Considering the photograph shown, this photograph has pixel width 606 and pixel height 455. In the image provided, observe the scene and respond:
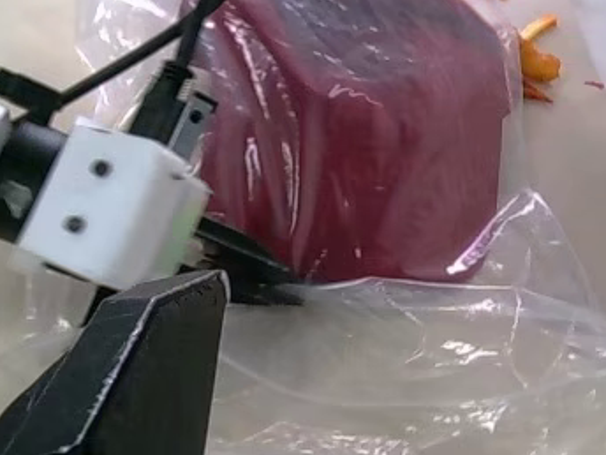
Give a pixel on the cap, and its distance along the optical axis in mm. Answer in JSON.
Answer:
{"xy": [344, 106], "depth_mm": 290}

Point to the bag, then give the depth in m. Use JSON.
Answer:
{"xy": [432, 388], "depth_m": 0.269}

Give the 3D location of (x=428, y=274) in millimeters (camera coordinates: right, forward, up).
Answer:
(58, 313, -21)

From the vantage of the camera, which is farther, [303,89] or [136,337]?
[303,89]

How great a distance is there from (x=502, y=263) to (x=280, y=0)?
6.26 inches

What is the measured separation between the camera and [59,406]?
64 mm

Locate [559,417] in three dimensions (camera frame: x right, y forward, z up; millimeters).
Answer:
(102, 263, -75)

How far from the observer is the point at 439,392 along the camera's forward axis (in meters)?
0.269

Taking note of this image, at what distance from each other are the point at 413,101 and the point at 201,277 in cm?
23.5

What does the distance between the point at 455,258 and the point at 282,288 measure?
0.281ft

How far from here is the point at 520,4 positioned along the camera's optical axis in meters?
0.563

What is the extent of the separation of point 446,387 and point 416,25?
173 millimetres

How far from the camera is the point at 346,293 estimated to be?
0.297 meters

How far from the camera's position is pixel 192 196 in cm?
23.1

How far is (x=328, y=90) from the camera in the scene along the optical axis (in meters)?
0.290

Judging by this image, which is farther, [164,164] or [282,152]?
[282,152]

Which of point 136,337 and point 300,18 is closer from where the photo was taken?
point 136,337

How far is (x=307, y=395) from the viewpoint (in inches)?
10.41

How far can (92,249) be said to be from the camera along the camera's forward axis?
0.705 ft
